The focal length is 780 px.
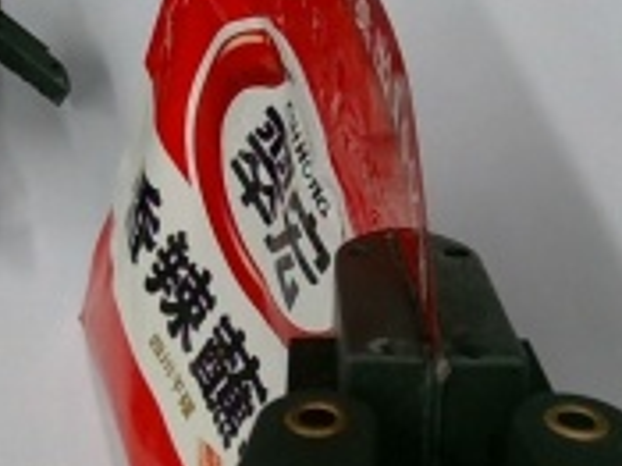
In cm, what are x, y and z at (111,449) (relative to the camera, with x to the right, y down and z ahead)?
(-7.2, 7.9, 28.1)

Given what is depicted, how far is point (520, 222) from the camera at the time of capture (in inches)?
11.84

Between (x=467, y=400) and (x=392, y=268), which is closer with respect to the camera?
(x=467, y=400)

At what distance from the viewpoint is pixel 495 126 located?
0.32m

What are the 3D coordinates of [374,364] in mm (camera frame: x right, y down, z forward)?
(6, 13, 78)

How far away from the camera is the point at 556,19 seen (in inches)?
13.49

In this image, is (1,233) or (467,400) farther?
(1,233)

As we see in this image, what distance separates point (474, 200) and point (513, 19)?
95 mm

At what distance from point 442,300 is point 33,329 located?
0.25 m

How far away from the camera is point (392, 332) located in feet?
0.28

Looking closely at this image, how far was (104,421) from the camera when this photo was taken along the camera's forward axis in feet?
0.94

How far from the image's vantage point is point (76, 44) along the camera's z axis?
0.37 meters

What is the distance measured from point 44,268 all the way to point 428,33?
0.20m

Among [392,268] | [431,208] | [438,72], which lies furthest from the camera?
[438,72]

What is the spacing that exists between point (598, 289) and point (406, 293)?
21.5 centimetres

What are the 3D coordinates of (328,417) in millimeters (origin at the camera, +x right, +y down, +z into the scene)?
(2, 18, 73)

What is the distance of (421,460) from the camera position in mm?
80

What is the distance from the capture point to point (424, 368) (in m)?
0.08

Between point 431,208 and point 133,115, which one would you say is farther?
point 133,115

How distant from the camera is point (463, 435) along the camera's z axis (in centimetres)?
7.8

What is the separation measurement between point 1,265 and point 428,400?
0.922 feet

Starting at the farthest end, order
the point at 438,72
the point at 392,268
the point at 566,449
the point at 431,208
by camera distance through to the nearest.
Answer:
the point at 438,72, the point at 431,208, the point at 392,268, the point at 566,449

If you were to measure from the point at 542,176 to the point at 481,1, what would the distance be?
3.74 inches
